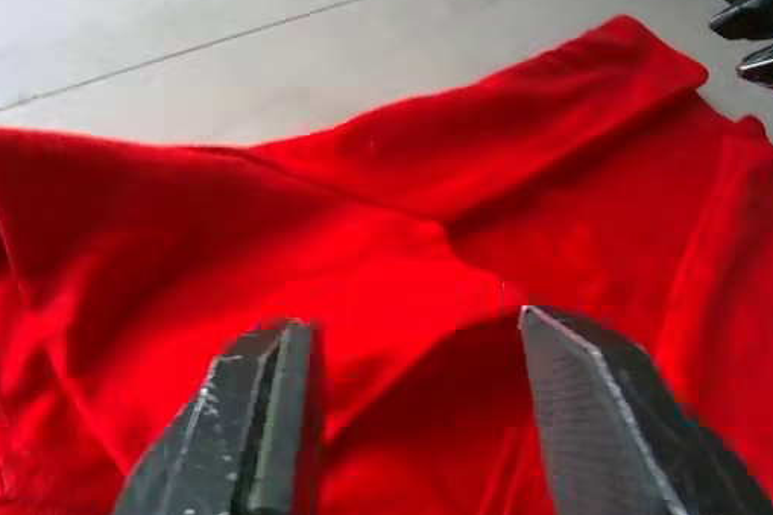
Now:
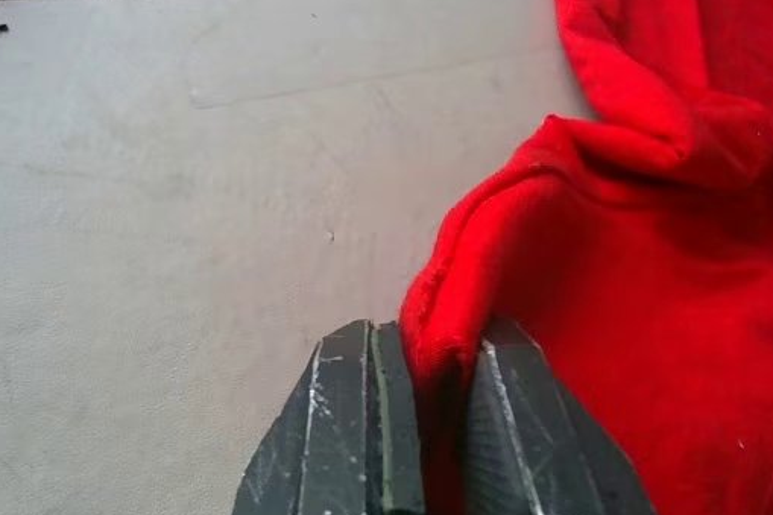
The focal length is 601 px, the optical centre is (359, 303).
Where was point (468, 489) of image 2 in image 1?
on the gripper
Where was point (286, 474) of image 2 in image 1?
on the gripper
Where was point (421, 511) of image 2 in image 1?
on the gripper
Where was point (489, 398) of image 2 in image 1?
on the gripper
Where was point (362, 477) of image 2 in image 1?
on the gripper
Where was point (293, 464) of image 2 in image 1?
on the gripper
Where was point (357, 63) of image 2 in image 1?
hidden
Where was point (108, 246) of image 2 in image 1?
out of view
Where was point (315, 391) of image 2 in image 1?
on the gripper
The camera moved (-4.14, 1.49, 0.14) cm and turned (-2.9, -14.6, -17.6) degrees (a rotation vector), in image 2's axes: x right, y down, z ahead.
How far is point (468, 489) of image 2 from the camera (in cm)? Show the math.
Match in image 1: it moves with the camera, so can't triangulate
Depth ≈ 7.3 cm
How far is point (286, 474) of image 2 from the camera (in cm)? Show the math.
Match in image 1: it moves with the camera, so can't triangulate
Depth ≈ 6.4 cm
